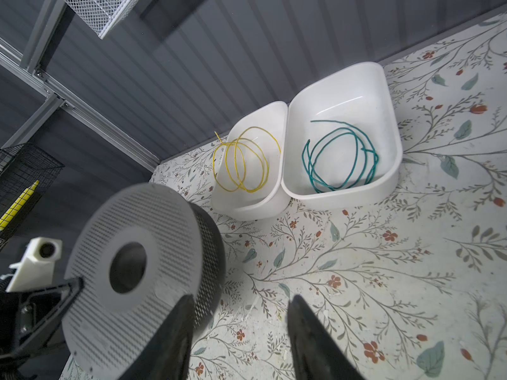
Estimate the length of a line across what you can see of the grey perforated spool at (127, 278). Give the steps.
Real span ≈ 20.7 cm
Opposite edges: (65, 316), (216, 226)
Apparent span = √((216 - 65)² + (316 - 226)²) = 176 px
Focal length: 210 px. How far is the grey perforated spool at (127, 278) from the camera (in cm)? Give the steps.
Distance = focal length × real span / apparent span = 210 × 20.7 / 176 = 24.7 cm
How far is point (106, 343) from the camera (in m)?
0.23
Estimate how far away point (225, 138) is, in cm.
65.9
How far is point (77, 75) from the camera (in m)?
0.65
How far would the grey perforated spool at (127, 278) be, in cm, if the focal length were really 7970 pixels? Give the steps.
Distance = focal length × real span / apparent span = 7970 × 20.7 / 176 = 937.4 cm
